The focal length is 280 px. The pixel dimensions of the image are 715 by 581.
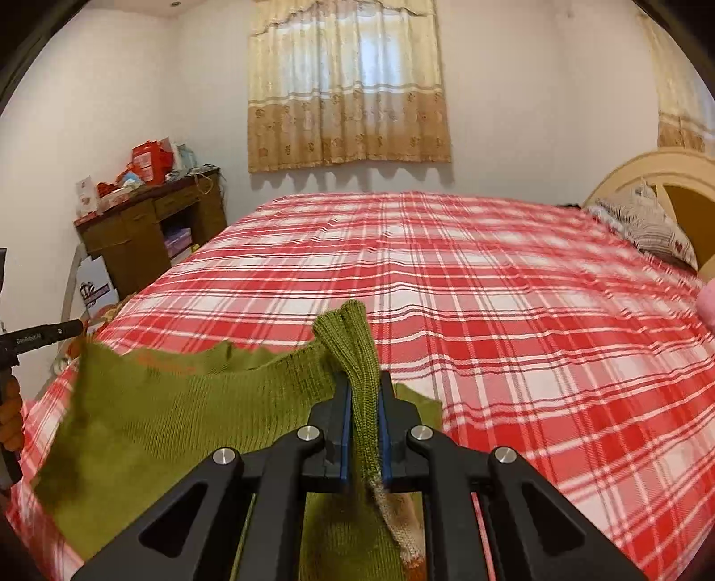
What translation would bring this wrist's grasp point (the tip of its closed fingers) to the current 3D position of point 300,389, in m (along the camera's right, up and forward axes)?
(-0.034, -0.009, 0.016)

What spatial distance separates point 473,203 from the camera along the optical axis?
100.6 centimetres

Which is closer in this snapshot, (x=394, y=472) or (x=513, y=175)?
(x=394, y=472)

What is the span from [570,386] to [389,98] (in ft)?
6.552

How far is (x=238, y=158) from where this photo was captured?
1863 millimetres

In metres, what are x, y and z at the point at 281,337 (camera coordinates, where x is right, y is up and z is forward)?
(-0.106, -0.040, 0.355)

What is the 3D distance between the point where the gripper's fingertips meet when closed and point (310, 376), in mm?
32

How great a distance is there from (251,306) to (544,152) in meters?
2.284

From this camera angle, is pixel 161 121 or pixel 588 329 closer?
pixel 588 329

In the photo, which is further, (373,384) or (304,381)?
(304,381)

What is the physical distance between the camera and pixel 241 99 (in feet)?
5.141

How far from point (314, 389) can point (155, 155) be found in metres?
2.331

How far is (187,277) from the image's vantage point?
20.34 inches

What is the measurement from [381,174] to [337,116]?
0.555 m

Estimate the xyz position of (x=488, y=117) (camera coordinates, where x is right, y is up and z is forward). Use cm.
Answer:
(93.4, 138.5, 148.4)

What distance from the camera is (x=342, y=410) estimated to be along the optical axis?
85 mm

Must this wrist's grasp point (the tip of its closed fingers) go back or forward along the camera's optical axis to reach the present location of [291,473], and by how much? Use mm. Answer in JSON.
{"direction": "back", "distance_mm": 74}

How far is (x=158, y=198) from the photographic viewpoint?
129.6 centimetres

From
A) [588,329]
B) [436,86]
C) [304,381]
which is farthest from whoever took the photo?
[436,86]

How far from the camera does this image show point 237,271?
1.727 feet

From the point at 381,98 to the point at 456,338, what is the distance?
74.77 inches

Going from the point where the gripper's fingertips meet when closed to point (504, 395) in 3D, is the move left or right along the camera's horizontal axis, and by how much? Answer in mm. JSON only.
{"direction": "right", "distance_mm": 152}

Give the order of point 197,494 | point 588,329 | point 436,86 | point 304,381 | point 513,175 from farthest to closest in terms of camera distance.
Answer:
point 513,175
point 436,86
point 588,329
point 304,381
point 197,494

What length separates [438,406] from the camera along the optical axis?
23.0 centimetres

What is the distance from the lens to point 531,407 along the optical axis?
0.773ft

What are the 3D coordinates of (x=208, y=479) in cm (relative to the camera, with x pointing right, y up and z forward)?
(-3.7, -4.1, 4.9)

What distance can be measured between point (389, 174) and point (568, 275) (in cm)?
170.4
